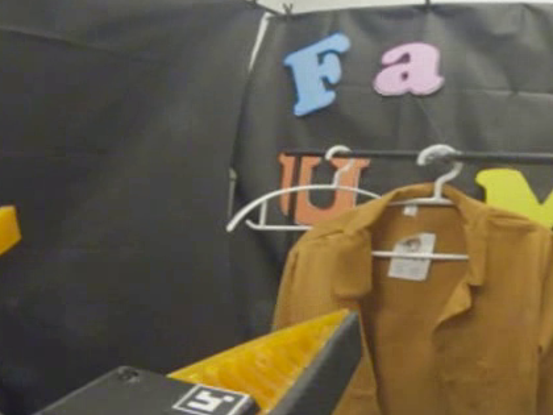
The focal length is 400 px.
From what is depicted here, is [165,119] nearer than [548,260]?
No

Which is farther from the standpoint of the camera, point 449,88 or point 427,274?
point 449,88

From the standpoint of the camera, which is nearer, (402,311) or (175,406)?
(175,406)

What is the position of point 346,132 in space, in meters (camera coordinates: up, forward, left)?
(0.274, 1.268, -0.224)

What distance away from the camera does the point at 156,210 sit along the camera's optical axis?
49.76 inches

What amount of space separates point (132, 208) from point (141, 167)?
149 mm

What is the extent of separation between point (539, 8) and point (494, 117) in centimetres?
45.6

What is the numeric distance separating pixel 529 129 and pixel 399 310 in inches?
29.32

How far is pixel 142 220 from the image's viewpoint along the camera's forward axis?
1.265 meters

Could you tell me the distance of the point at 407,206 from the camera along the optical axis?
0.564m

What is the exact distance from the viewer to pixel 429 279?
0.552 m

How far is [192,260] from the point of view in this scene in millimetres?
1277

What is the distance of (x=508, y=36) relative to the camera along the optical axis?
953mm

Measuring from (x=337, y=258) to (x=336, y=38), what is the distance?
1.058m

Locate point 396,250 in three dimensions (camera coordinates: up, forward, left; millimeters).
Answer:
(-74, 576, -180)

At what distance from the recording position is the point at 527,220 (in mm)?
482

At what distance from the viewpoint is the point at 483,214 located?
1.646ft

